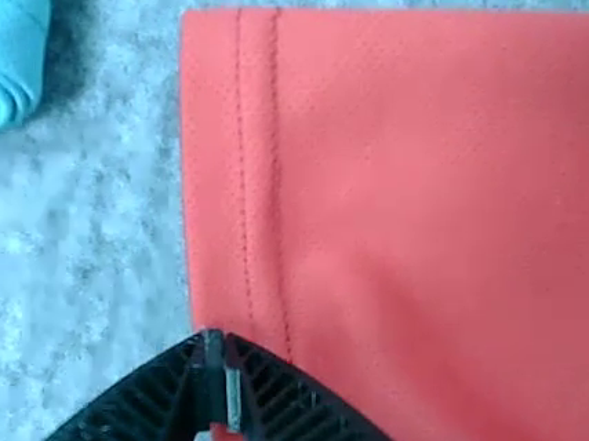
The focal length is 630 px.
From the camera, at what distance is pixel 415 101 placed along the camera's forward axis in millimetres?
125

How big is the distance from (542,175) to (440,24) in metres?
0.035

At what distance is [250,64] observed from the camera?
0.123 m

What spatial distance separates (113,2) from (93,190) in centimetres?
3.9

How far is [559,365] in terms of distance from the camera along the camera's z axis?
0.415ft

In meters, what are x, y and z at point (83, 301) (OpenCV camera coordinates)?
(-0.045, 0.017, 0.129)

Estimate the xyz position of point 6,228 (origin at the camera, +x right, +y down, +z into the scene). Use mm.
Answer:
(-61, 2, 129)

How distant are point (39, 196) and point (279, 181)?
51 mm

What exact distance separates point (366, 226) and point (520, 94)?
3.9cm

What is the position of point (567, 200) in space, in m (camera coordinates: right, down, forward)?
(0.053, -0.004, 0.127)

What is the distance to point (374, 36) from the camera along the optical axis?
0.124 metres

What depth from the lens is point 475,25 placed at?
125 millimetres

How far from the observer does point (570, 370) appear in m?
0.126

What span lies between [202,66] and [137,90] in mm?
16

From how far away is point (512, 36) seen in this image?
0.412 ft

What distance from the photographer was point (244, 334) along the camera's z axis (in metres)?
0.125

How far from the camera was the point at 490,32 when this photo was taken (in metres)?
0.125

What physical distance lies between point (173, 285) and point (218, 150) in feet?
0.099
